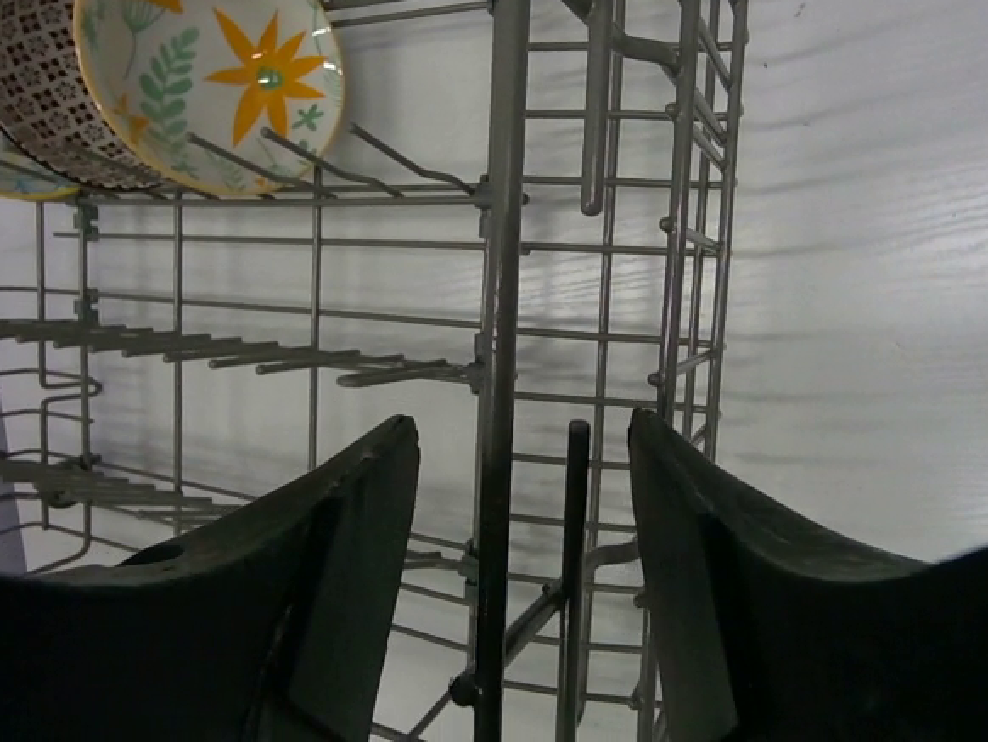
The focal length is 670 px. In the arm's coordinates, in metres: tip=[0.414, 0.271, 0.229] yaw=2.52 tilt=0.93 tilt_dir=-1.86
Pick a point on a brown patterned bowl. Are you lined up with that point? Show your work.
Brown patterned bowl: pixel (51, 118)
Going straight down, the gripper lands at: (693, 375)
Gap right in the image ≈ -0.281 m
Gap up in the image ≈ 0.127 m
Image right, in the arm's axes = (cos(yaw), sin(yaw)) = (cos(2.52), sin(2.52)) = (-0.813, 0.582)
Image up, in the arm's axes = (-sin(yaw), cos(yaw)) = (-0.582, -0.813)
Move = gap right × image right + gap up × image up = -0.281 × (-0.813, 0.582) + 0.127 × (-0.582, -0.813) = (0.155, -0.267) m
Target = tip + move = (0.414, 0.271) + (0.155, -0.267) = (0.569, 0.004) m
Length of the move = √(0.155² + (-0.267)²) = 0.309 m
Lined up (within 0.02 m)? 0.309 ≥ 0.02, so no
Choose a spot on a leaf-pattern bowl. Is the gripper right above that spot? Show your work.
Leaf-pattern bowl: pixel (197, 46)
Going straight down, the gripper lands at: (693, 375)
Gap right in the image ≈ -0.232 m
Gap up in the image ≈ 0.169 m
Image right, in the arm's axes = (cos(yaw), sin(yaw)) = (cos(2.52), sin(2.52)) = (-0.813, 0.582)
Image up, in the arm's axes = (-sin(yaw), cos(yaw)) = (-0.582, -0.813)
Move = gap right × image right + gap up × image up = -0.232 × (-0.813, 0.582) + 0.169 × (-0.582, -0.813) = (0.090, -0.272) m
Target = tip + move = (0.414, 0.271) + (0.090, -0.272) = (0.504, -0.001) m
Length of the move = √(0.090² + (-0.272)²) = 0.287 m
Lined up (within 0.02 m)? 0.287 ≥ 0.02, so no
